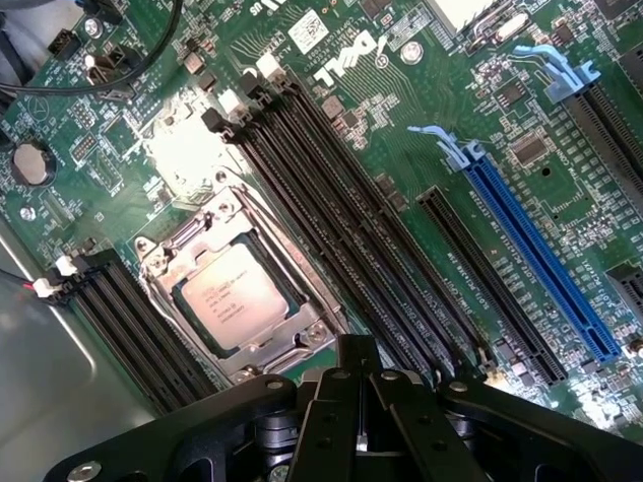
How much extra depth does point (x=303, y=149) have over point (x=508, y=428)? 74 mm
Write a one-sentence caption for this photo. A black gripper reaches over a computer motherboard with a processor and memory slots.
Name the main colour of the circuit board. Green
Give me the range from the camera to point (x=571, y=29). 137 mm
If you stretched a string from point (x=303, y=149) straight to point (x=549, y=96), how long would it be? 92 mm
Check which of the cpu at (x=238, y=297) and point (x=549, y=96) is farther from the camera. the cpu at (x=238, y=297)
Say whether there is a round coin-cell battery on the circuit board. Yes, there is.
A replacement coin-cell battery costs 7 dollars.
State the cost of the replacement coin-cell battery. 7 dollars
